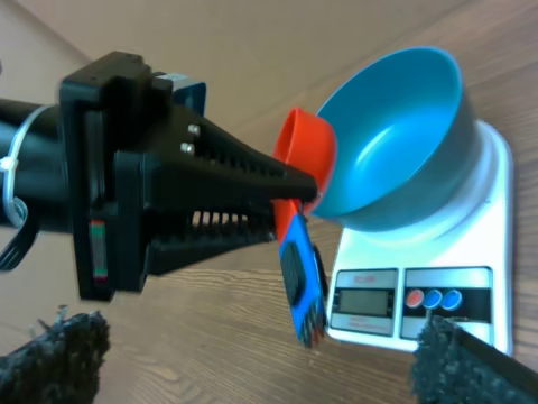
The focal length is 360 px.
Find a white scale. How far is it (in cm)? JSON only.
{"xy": [432, 265], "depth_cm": 28.2}
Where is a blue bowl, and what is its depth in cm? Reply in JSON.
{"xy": [397, 112], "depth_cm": 35.9}
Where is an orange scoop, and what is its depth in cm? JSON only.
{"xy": [305, 149], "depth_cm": 18.5}
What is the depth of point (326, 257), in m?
0.411
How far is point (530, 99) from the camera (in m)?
0.318
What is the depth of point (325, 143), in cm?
19.0
